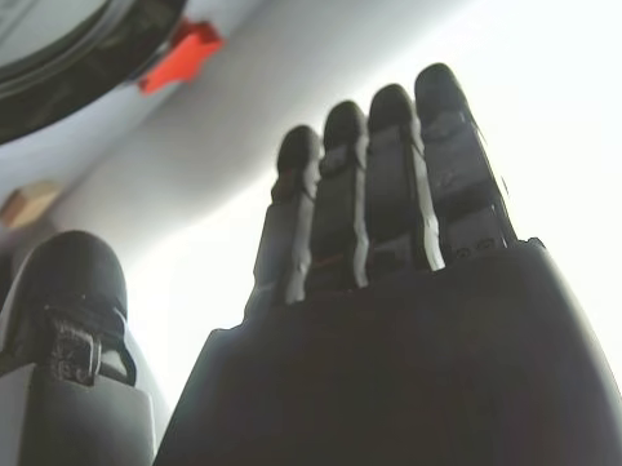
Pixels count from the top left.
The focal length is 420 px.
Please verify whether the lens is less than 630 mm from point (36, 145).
yes

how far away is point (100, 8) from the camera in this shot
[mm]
185 mm

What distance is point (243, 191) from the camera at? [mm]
367 mm

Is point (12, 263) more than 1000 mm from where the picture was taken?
no

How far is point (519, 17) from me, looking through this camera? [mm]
251 mm

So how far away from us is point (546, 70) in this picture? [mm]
262 mm

